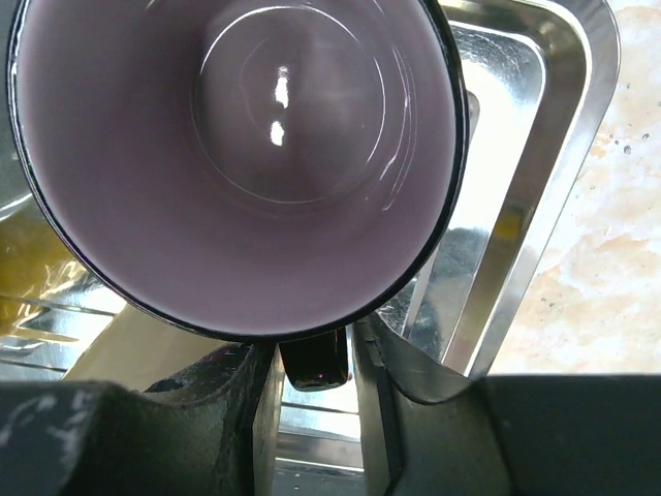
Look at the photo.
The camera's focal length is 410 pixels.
In the comparison between pixel x=587, y=190 and pixel x=632, y=482, the closer to the camera is pixel x=632, y=482.
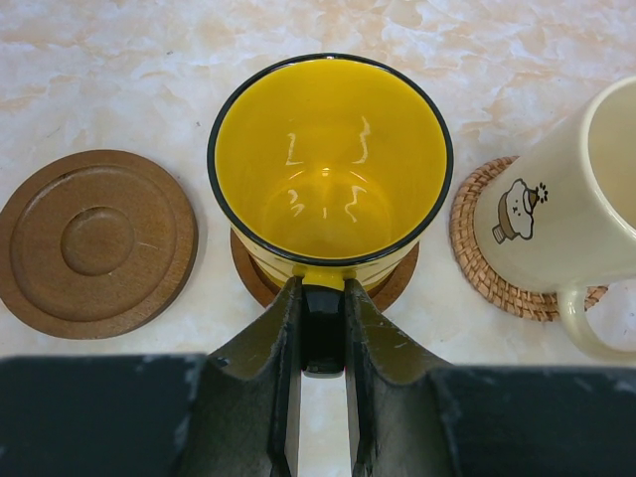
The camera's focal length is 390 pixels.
In the comparison between pixel x=306, y=362 and pixel x=382, y=59, the closer to the camera is pixel x=306, y=362.
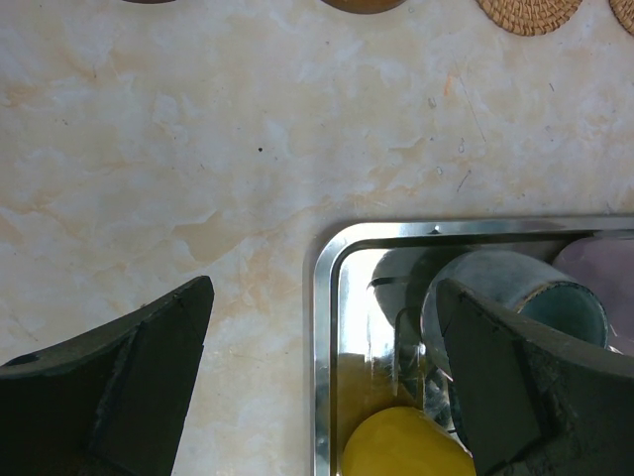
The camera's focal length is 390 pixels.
In the comparison between pixel x=156, y=379 and pixel x=98, y=82, the closer to the camera is pixel x=156, y=379.
